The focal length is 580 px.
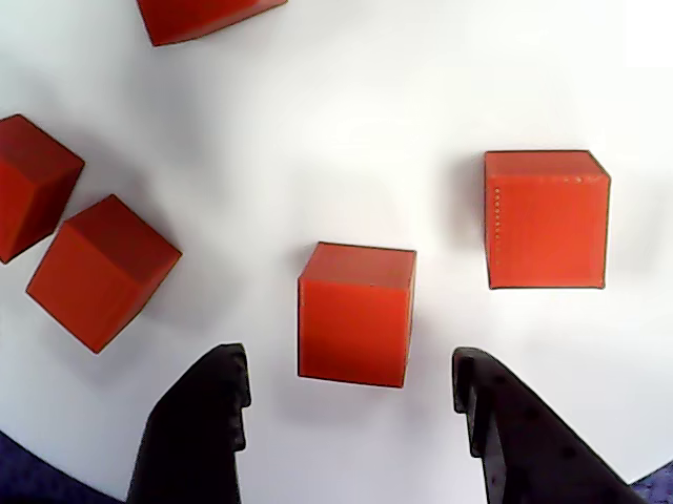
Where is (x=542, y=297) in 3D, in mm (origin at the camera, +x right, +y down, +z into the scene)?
(38, 12, 131)

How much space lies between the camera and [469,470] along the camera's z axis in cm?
14.7

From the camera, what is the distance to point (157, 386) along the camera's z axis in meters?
0.153

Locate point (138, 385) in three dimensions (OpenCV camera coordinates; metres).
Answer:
(-0.071, 0.041, 0.153)

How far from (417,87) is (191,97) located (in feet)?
0.176

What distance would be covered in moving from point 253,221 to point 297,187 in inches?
0.54

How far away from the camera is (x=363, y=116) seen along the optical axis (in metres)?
0.125

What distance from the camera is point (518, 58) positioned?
4.59 inches

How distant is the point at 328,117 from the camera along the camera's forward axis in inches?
4.95

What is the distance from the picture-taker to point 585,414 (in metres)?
0.138

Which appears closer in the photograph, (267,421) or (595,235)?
(595,235)

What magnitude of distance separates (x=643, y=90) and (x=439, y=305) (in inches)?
2.77

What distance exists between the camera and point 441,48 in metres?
0.118

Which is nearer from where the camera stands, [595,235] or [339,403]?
[595,235]

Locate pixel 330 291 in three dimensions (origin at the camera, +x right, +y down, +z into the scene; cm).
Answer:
(-0.9, 0.8, 10.9)

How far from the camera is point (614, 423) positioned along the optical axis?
0.451ft

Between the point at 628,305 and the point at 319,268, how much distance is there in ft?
0.244

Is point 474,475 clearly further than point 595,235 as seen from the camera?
Yes

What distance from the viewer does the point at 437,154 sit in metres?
0.125

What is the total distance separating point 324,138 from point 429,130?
23 mm
